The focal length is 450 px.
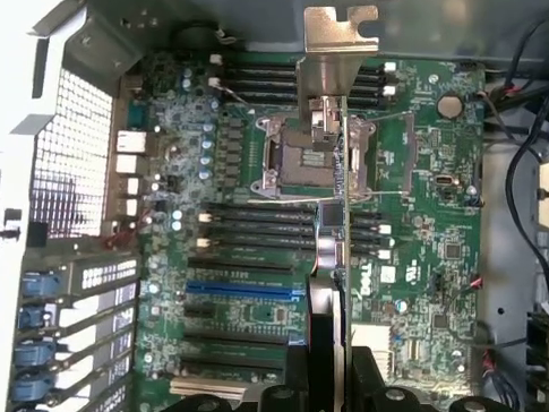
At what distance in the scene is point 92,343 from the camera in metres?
0.320

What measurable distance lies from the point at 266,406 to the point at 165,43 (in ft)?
1.144

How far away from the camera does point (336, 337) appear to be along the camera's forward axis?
5.08 inches

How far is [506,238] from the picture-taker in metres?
0.362

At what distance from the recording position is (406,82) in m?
0.371

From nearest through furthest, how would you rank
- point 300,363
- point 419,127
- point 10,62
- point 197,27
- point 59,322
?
point 300,363
point 59,322
point 197,27
point 419,127
point 10,62

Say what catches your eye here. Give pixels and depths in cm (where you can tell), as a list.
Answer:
- CPU socket [311,154]
- gpu [329,307]: 13.1 cm

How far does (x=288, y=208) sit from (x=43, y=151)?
18.7 cm

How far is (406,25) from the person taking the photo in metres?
0.312

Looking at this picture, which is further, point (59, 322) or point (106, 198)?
point (106, 198)

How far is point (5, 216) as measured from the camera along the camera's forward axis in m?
0.245

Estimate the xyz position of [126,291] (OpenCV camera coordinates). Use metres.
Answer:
(-0.119, 0.069, 0.366)

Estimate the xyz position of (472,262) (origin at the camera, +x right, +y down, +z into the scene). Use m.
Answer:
(0.161, 0.046, 0.357)

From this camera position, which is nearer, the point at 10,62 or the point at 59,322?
the point at 59,322

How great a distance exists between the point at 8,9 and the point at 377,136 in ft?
1.259

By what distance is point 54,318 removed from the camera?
281 millimetres

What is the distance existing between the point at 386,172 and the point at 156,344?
0.244 metres

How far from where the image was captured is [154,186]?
384mm
